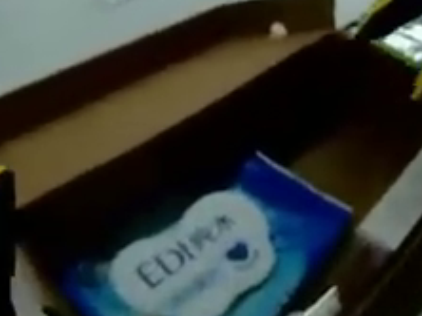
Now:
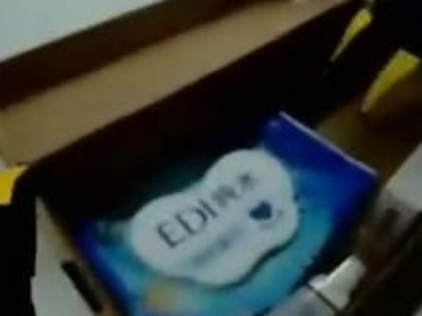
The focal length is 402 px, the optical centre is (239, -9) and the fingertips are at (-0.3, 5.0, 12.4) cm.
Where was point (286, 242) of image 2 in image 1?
[262, 282]
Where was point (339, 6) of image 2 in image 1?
[315, 43]
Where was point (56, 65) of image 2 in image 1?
[38, 106]
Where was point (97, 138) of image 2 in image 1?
[79, 182]
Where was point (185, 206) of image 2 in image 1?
[163, 248]
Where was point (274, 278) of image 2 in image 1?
out of view
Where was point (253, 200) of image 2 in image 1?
[229, 241]
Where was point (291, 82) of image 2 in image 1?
[268, 122]
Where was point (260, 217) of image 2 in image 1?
[236, 258]
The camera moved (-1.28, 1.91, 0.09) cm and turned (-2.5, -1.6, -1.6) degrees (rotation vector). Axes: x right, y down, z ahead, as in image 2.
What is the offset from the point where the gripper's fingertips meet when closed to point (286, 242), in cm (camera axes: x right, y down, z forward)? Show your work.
Match in image 1: (262, 282)
Lens distortion: too large to triangulate
Estimated depth ~ 20.4 cm
Right of the camera ~ 2.7 cm
Down from the camera ~ 14.9 cm
Offset = (right, down, depth) - fingertips = (2.7, 14.9, 20.4) - (-0.3, 5.0, 12.4) = (3.0, 9.9, 8.0) cm
If I closed now, would that point be between the fingertips? no
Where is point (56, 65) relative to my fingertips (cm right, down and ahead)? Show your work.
Match in image 1: (38, 106)
Lens distortion: too large to triangulate
Estimated depth ~ 32.7 cm
Right of the camera ~ -16.3 cm
Down from the camera ~ 6.6 cm
Offset = (right, down, depth) - fingertips = (-16.3, 6.6, 32.7) - (-0.3, 5.0, 12.4) = (-16.0, 1.6, 20.3) cm
If I closed now, would that point be between the fingertips? no
